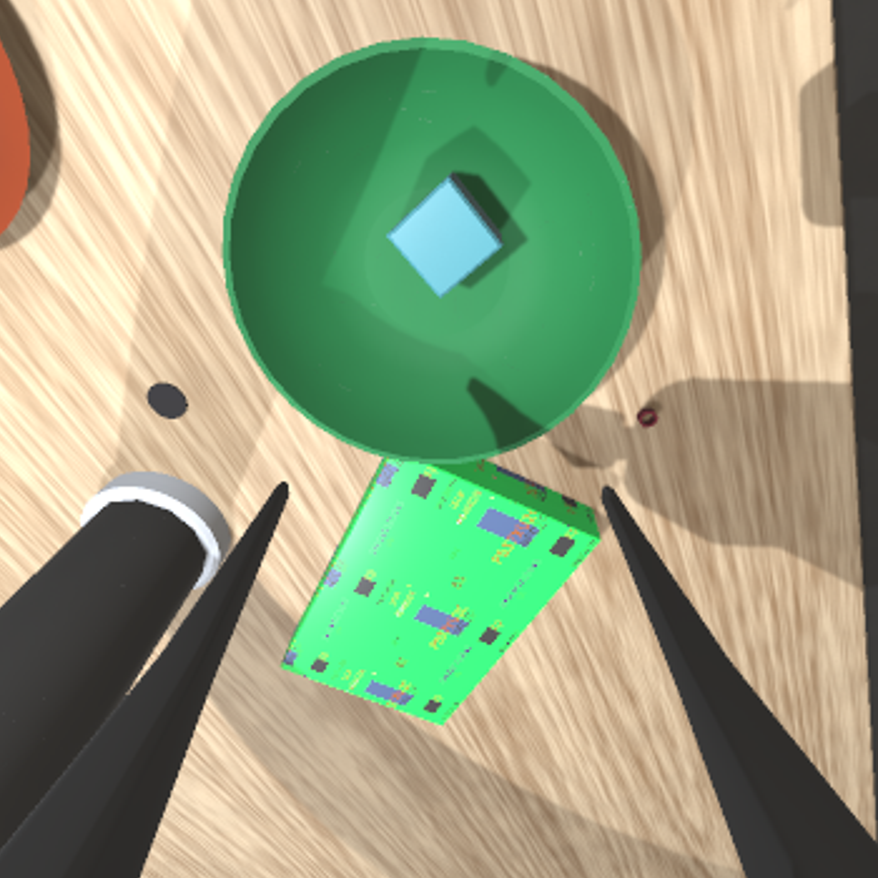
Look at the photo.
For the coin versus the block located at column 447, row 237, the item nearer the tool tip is the block.
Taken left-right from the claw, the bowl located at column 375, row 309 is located 36 millimeters left.
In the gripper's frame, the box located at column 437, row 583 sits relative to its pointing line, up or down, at 155 millimeters down.
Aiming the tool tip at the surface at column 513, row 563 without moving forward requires 40 millimeters right and 135 millimeters down.
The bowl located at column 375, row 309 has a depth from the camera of 266 millimeters.
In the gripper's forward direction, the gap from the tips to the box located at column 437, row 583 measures 114 millimeters.
